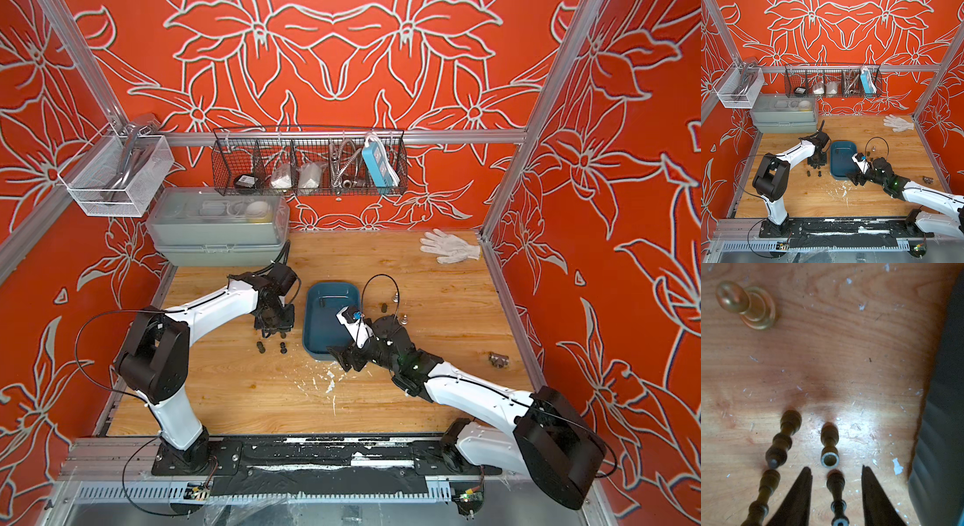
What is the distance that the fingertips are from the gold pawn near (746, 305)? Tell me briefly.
Around 104mm, I'd say.

